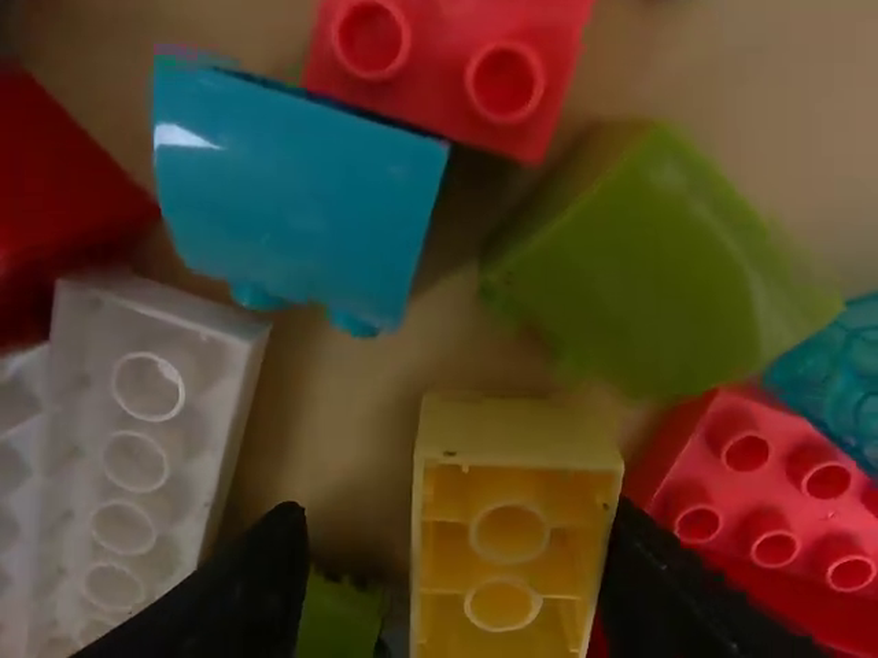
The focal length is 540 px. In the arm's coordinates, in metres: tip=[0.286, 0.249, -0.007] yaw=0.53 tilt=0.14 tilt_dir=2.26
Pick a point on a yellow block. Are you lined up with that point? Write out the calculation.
Yellow block: at (509, 454)
Where the gripper would land: (453, 528)
Error right in the image ~ 0.009 m
Error up in the image ~ 0.018 m
Image right, in the arm's axes = (cos(yaw), sin(yaw)) = (cos(0.53), sin(0.53)) = (0.863, 0.506)
Image up, in the arm's axes = (-sin(yaw), cos(yaw)) = (-0.506, 0.863)
Move = error right * image right + error up * image up = 0.009 * (0.863, 0.506) + 0.018 * (-0.506, 0.863) = (-0.001, 0.020) m
Goal = tip + move = (0.286, 0.249) + (-0.001, 0.020) = (0.285, 0.269) m
Length of the move = sqrt((-0.001)**2 + 0.020**2) = 0.02002 m
Lined up (within 0.02 m)? 0.02002 >= 0.02, so no
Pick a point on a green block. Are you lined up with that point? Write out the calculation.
Green block: at (659, 274)
Where the gripper would land: (453, 528)
Error right in the image ~ 0.026 m
Error up in the image ~ 0.048 m
Image right, in the arm's axes = (cos(yaw), sin(yaw)) = (cos(0.53), sin(0.53)) = (0.863, 0.506)
Image up, in the arm's axes = (-sin(yaw), cos(yaw)) = (-0.506, 0.863)
Move = error right * image right + error up * image up = 0.026 * (0.863, 0.506) + 0.048 * (-0.506, 0.863) = (-0.002, 0.055) m
Goal = tip + move = (0.286, 0.249) + (-0.002, 0.055) = (0.284, 0.304) m
Length of the move = sqrt((-0.002)**2 + 0.055**2) = 0.055 m
Lined up (within 0.02 m)? 0.055 >= 0.02, so no
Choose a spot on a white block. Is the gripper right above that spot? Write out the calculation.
White block: at (144, 424)
Where the gripper would land: (453, 528)
Error right in the image ~ -0.054 m
Error up in the image ~ 0.018 m
Image right, in the arm's axes = (cos(yaw), sin(yaw)) = (cos(0.53), sin(0.53)) = (0.863, 0.506)
Image up, in the arm's axes = (-sin(yaw), cos(yaw)) = (-0.506, 0.863)
Move = error right * image right + error up * image up = -0.054 * (0.863, 0.506) + 0.018 * (-0.506, 0.863) = (-0.056, -0.012) m
Goal = tip + move = (0.286, 0.249) + (-0.056, -0.012) = (0.230, 0.237) m
Length of the move = sqrt((-0.056)**2 + (-0.012)**2) = 0.057 m
Lined up (within 0.02 m)? 0.057 >= 0.02, so no
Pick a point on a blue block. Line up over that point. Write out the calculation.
Blue block: at (295, 192)
Where the gripper would land: (453, 528)
Error right in the image ~ -0.017 m
Error up in the image ~ 0.058 m
Image right, in the arm's axes = (cos(yaw), sin(yaw)) = (cos(0.53), sin(0.53)) = (0.863, 0.506)
Image up, in the arm's axes = (-sin(yaw), cos(yaw)) = (-0.506, 0.863)
Move = error right * image right + error up * image up = -0.017 * (0.863, 0.506) + 0.058 * (-0.506, 0.863) = (-0.044, 0.041) m
Goal = tip + move = (0.286, 0.249) + (-0.044, 0.041) = (0.242, 0.290) m
Length of the move = sqrt((-0.044)**2 + 0.041**2) = 0.060 m
Lined up before the move (within 0.02 m)? 0.060 >= 0.02, so no
